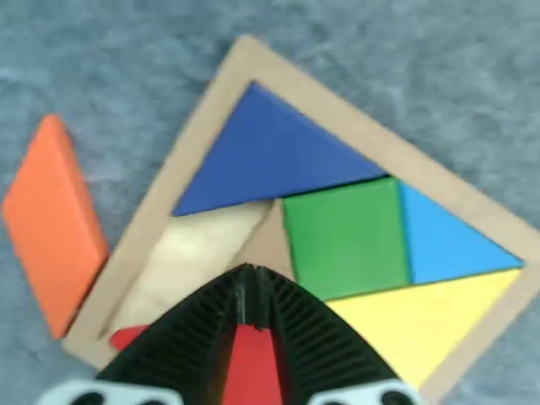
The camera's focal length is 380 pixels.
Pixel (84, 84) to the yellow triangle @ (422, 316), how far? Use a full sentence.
In the real scene, pixel (84, 84) and the yellow triangle @ (422, 316) are separated by 12.9 cm, point to point.
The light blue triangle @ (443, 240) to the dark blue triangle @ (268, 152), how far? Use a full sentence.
In the real scene, the light blue triangle @ (443, 240) and the dark blue triangle @ (268, 152) are separated by 6.0 cm, point to point.
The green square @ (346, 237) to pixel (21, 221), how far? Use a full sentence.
In the real scene, the green square @ (346, 237) and pixel (21, 221) are separated by 10.2 cm, point to point.
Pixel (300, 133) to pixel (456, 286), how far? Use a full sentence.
In the real scene, pixel (300, 133) and pixel (456, 286) are separated by 6.9 cm, point to point.
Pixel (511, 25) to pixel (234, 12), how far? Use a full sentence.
In the real scene, pixel (511, 25) and pixel (234, 12) are separated by 8.0 cm, point to point.
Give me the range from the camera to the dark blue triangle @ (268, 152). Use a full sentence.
The estimated depth of the dark blue triangle @ (268, 152) from the camera is 11.3 cm.
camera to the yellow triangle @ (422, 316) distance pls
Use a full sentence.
The yellow triangle @ (422, 316) has a depth from the camera of 12.4 cm.
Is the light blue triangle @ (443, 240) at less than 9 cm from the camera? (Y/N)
N
